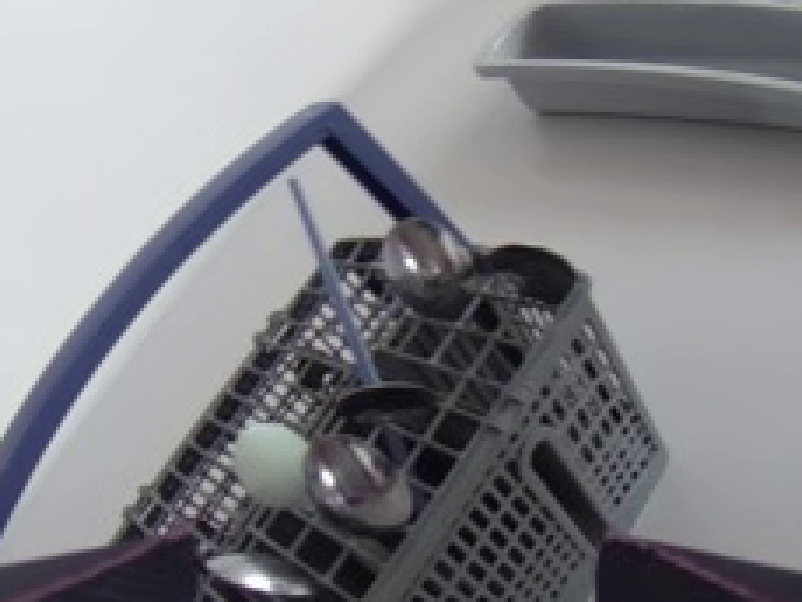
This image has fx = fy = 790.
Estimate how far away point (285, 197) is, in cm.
72.7
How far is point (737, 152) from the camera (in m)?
0.44
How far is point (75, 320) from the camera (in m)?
0.67
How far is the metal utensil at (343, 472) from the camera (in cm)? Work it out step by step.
Real size ≈ 3.6 cm
Edge pixels: (313, 442), (397, 526)
Size in the image = √((397 − 313)² + (526 − 442)²) = 119 px
Distance = focal length × real size ÷ size in the image = 790 × 3.6 ÷ 119 = 23.9 cm
